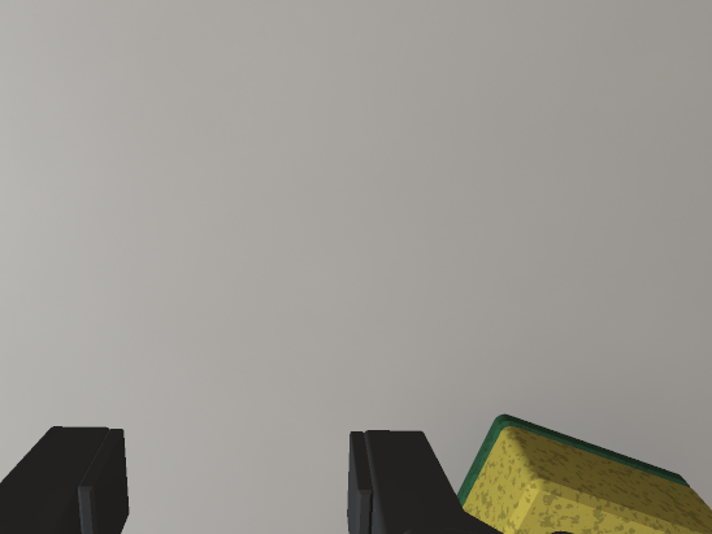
[INFO] more distant: the spot at column 469, row 502 or the spot at column 617, row 0: The spot at column 469, row 502
[INFO] distance from camera to the spot at column 24, row 307: 18.5 centimetres
[INFO] camera-to-spot at column 333, row 205 distance: 18.2 centimetres
[INFO] depth of the spot at column 429, row 130: 17.8 centimetres
